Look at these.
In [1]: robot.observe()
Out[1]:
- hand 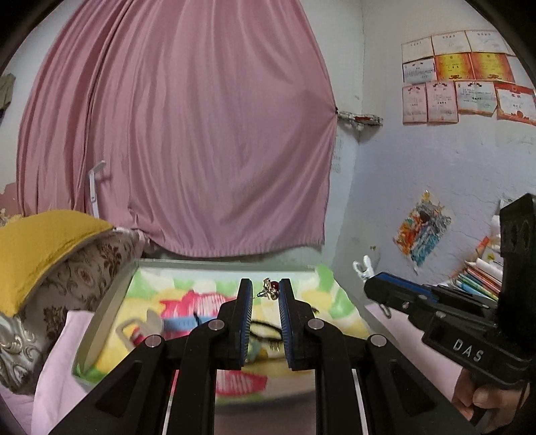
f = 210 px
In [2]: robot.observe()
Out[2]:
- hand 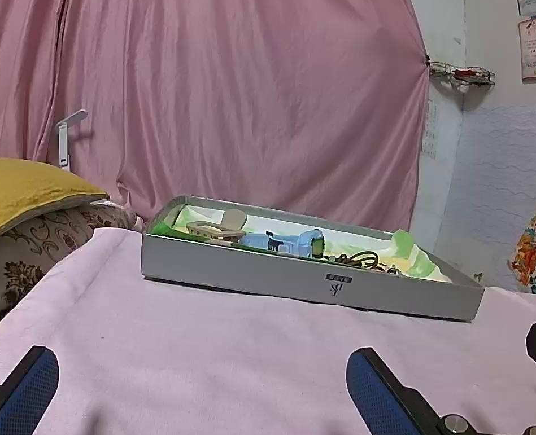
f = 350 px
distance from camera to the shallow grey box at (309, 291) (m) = 0.281
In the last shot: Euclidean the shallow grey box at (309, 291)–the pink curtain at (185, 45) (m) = 1.296
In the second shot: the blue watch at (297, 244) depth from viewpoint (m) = 0.332
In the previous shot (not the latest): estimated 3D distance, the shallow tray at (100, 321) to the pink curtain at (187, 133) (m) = 1.119
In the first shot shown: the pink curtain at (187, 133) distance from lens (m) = 1.022
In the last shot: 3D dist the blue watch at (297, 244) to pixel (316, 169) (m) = 1.120
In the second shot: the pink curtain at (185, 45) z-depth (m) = 1.266
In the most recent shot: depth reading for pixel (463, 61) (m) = 1.401
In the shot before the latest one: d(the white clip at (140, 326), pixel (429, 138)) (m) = 1.288
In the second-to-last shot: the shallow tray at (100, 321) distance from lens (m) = 0.162
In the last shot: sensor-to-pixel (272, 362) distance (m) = 0.195
